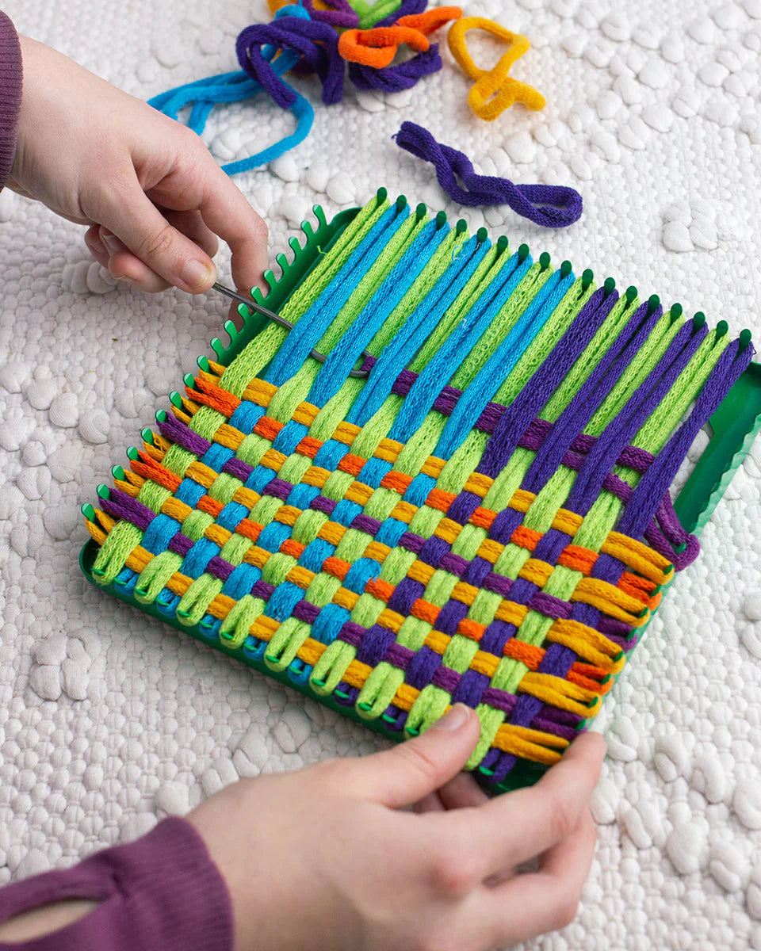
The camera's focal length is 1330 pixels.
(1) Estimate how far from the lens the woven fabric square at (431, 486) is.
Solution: 19.1 inches
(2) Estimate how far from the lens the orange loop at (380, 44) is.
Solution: 23.1 inches
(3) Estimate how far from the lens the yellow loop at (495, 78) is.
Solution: 22.9 inches
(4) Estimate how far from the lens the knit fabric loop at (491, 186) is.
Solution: 21.8 inches
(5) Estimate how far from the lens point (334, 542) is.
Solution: 18.9 inches
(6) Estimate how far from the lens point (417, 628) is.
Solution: 18.3 inches
